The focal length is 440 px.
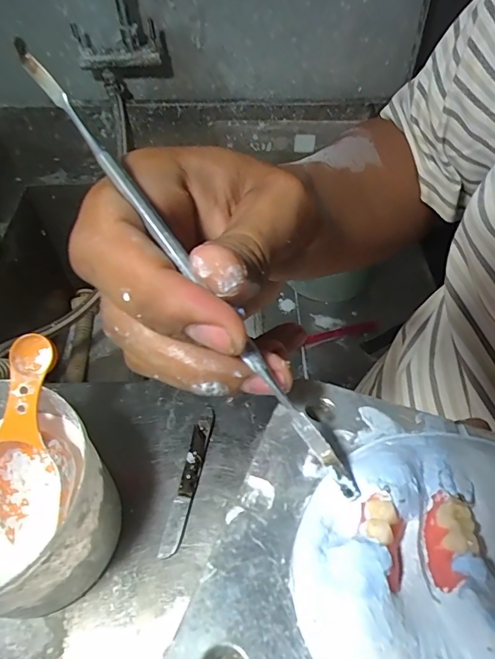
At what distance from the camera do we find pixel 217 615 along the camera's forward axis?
10.2cm

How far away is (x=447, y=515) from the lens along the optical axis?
0.124 m

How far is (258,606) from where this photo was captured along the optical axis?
0.341 ft

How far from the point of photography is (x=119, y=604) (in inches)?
15.83

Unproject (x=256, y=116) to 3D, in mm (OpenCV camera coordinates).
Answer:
(16, -368, 764)

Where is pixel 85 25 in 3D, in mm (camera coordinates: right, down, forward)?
(-256, -483, 704)

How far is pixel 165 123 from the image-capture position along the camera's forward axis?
76.8 centimetres

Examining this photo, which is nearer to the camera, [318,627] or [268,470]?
[318,627]

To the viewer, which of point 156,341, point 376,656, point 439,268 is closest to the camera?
point 376,656

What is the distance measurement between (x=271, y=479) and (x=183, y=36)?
0.794 metres

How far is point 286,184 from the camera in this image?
6.12 inches

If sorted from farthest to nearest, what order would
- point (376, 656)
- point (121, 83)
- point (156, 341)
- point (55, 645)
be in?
1. point (121, 83)
2. point (55, 645)
3. point (156, 341)
4. point (376, 656)

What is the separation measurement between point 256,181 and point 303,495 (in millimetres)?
109

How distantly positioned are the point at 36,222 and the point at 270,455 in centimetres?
79.8

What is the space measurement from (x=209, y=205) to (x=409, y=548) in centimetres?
12.5

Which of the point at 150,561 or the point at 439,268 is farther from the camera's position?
the point at 439,268

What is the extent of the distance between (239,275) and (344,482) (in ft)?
0.218

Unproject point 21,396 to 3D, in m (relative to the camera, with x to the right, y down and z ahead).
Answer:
(-0.180, 0.053, 0.352)

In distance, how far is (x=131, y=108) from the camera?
0.735 meters

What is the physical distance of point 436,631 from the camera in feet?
0.336

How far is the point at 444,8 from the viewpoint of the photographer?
2.072ft

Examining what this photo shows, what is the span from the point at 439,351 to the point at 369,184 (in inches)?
4.79

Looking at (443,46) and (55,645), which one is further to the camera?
(55,645)
